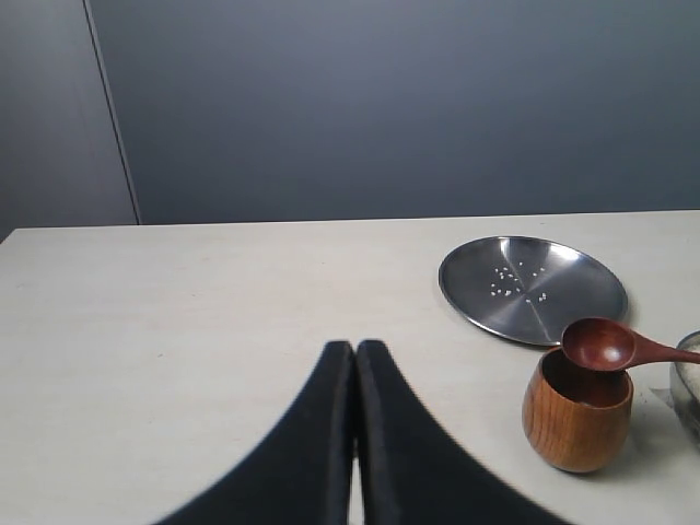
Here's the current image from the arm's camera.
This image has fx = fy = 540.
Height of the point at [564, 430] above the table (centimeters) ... 5.3
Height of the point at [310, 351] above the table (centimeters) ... 0.0
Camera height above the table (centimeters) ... 37.0
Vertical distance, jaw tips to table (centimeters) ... 28.2
